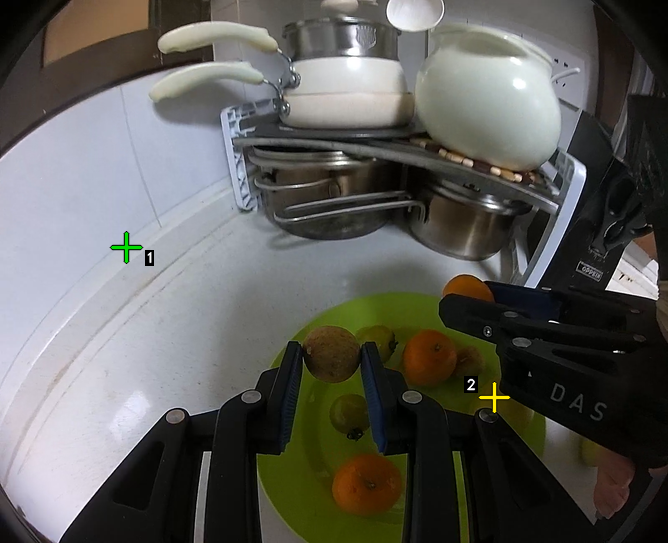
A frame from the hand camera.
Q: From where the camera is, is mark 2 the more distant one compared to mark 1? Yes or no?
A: No
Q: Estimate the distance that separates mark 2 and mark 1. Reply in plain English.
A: The actual distance between mark 2 and mark 1 is close to 38.8 centimetres.
